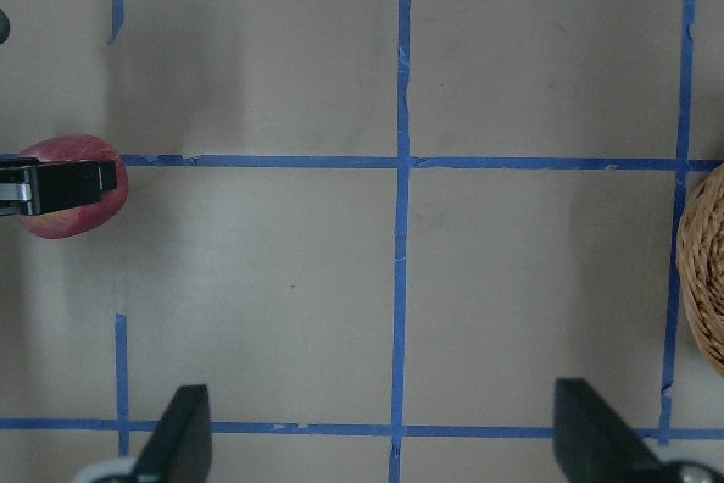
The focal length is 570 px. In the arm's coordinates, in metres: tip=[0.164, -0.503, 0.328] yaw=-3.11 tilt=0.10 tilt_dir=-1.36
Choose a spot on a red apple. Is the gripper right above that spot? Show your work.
Red apple: at (72, 221)
Going straight down, the gripper lands at: (358, 251)
Gap right in the image ≈ -0.201 m
Gap up in the image ≈ 0.036 m
Image right, in the arm's axes = (cos(yaw), sin(yaw)) = (cos(-3.11), sin(-3.11)) = (-1.000, -0.032)
Image up, in the arm's axes = (-sin(yaw), cos(yaw)) = (0.032, -1.000)
Move = gap right * image right + gap up * image up = -0.201 * (-1.000, -0.032) + 0.036 * (0.032, -1.000) = (0.202, -0.030) m
Target = tip + move = (0.164, -0.503) + (0.202, -0.030) = (0.366, -0.533) m
Length of the move = sqrt(0.202^2 + (-0.030)^2) = 0.204 m
Lined up (within 0.02 m)? 0.204 >= 0.02, so no
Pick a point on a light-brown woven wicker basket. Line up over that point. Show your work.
Light-brown woven wicker basket: at (701, 229)
Going straight down, the gripper lands at: (358, 251)
Gap right in the image ≈ 0.249 m
Gap up in the image ≈ 0.020 m
Image right, in the arm's axes = (cos(yaw), sin(yaw)) = (cos(-3.11), sin(-3.11)) = (-1.000, -0.032)
Image up, in the arm's axes = (-sin(yaw), cos(yaw)) = (0.032, -1.000)
Move = gap right * image right + gap up * image up = 0.249 * (-1.000, -0.032) + 0.020 * (0.032, -1.000) = (-0.248, -0.028) m
Target = tip + move = (0.164, -0.503) + (-0.248, -0.028) = (-0.084, -0.531) m
Length of the move = sqrt((-0.248)^2 + (-0.028)^2) = 0.250 m
Lined up already (within 0.02 m)? 0.250 >= 0.02, so no
